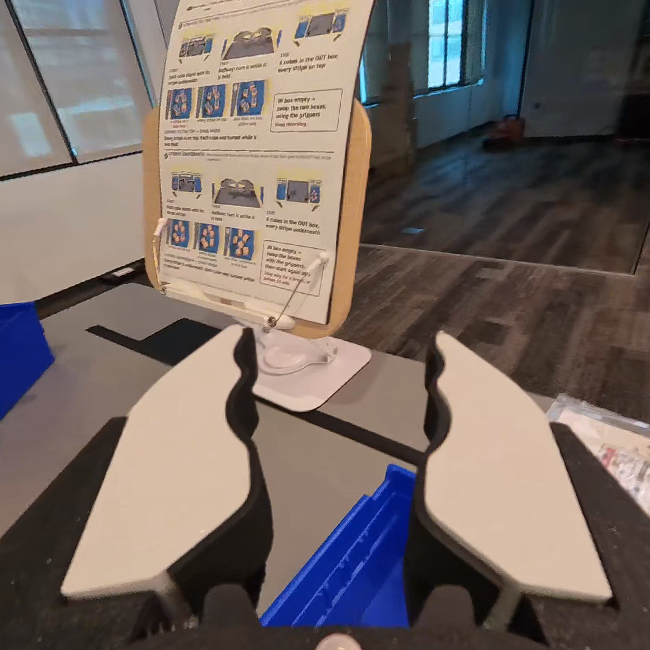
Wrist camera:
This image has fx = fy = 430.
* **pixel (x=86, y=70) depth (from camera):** 302.9 cm
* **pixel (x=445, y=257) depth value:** 291.5 cm
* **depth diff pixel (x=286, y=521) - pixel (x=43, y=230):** -248.3 cm
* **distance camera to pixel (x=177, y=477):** 7.4 cm
